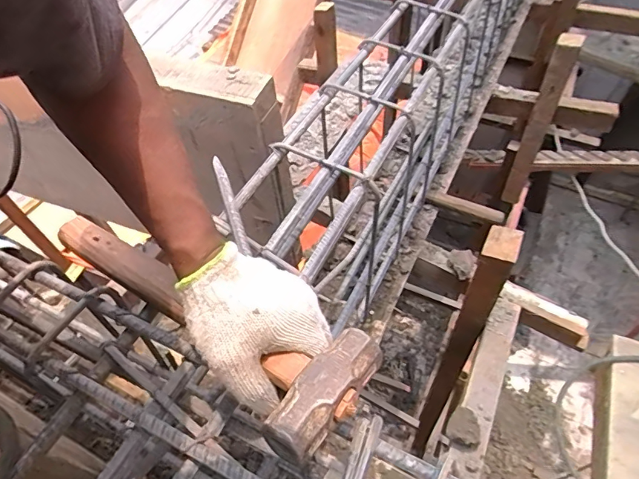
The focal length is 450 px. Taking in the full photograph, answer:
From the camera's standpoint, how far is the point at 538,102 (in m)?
1.123

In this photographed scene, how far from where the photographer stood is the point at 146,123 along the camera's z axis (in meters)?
0.330

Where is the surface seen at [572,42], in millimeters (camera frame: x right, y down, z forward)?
(544, -426, 964)

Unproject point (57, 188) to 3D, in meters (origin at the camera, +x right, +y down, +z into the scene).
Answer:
(-0.549, -0.107, 0.936)

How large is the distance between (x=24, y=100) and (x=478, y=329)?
3.081ft

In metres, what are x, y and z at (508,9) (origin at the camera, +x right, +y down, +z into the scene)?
(0.550, -0.669, 1.301)

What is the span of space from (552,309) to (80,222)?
776 mm

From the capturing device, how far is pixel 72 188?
91.0 cm

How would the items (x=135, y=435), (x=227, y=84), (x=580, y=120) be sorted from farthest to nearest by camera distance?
(x=580, y=120)
(x=227, y=84)
(x=135, y=435)

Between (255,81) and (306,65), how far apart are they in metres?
0.929

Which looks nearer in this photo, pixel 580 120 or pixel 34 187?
pixel 34 187

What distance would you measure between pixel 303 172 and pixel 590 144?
1974 mm

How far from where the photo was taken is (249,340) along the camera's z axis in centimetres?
31.6

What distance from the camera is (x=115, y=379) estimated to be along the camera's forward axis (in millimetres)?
797

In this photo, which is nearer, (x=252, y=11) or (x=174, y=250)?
(x=174, y=250)

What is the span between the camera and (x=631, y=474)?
1.938ft

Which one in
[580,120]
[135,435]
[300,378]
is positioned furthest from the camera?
[580,120]

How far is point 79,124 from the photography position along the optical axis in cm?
33.0

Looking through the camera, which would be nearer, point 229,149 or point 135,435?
point 135,435

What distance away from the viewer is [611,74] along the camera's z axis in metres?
2.383

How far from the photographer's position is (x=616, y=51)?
2.205 meters

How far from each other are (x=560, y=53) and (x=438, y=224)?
1.535 feet

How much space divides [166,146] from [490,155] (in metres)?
2.333
